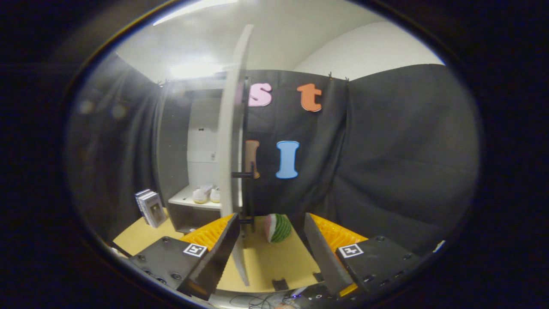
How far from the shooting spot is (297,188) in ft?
3.323

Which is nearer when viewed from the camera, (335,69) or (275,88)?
(275,88)

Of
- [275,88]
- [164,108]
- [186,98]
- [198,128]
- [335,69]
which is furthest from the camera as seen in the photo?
[335,69]

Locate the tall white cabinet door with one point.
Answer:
[231, 141]

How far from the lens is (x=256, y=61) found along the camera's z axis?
73.57 inches

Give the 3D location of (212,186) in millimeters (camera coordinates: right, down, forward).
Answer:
(-346, 158, 664)

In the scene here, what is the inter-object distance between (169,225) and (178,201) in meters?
0.456

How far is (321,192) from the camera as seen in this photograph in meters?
1.048

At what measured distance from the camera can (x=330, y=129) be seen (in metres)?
0.944

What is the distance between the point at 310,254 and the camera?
56.9 cm

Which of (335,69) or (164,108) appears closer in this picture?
(164,108)

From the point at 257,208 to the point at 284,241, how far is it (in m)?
0.402

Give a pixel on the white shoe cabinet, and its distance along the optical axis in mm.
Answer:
(188,202), 499 mm

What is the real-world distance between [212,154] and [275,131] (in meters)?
0.447

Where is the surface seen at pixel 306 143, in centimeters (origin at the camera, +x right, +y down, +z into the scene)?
(19.3, -13.0, 97.0)

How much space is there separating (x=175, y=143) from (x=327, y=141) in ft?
3.123

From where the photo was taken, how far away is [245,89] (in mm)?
445

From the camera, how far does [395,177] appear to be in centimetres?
56.8

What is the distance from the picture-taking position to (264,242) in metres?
0.671
